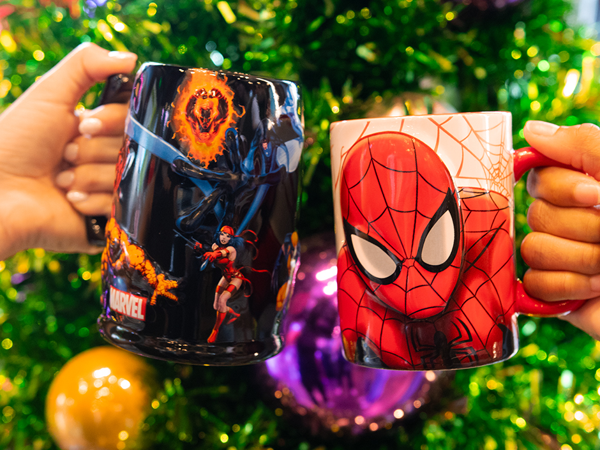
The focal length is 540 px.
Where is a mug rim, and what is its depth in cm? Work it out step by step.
Location: (425, 116)
Edge pixels: (329, 125), (509, 112)
Span in the image = sqrt((509 - 329)**2 + (125 - 112)**2) = 180 px
Real span ~ 9.3 cm
Depth = focal length * real span / span in the image = 540 * 9.3 / 180 = 27.9 cm
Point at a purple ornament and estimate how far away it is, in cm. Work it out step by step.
Location: (325, 362)
Edge pixels: (302, 241), (371, 429)
Span in the image = sqrt((371 - 302)**2 + (429 - 241)**2) = 200 px
Real span ~ 13.0 cm
Depth = focal length * real span / span in the image = 540 * 13.0 / 200 = 35.1 cm
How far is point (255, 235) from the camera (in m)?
0.27
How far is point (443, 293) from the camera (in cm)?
26.5
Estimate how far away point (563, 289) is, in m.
0.30
